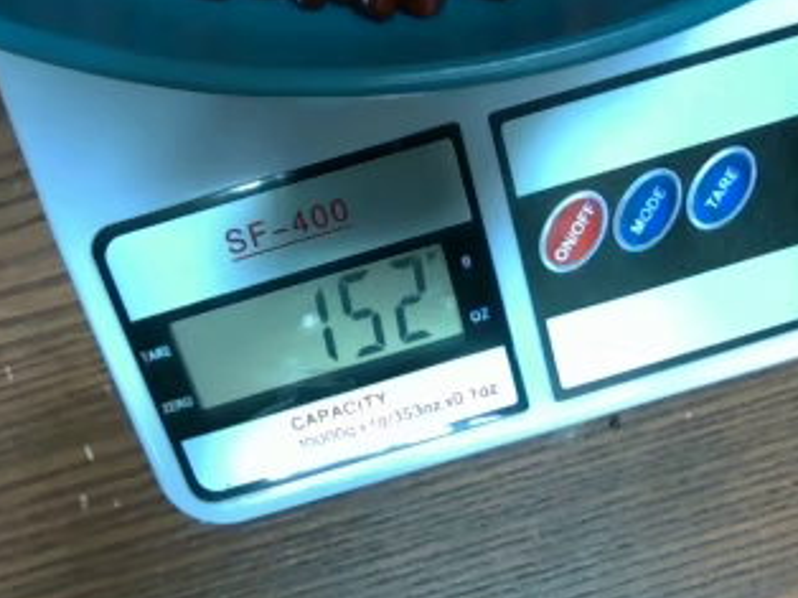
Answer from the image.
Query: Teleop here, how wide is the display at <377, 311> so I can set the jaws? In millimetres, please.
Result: roughly 17 mm
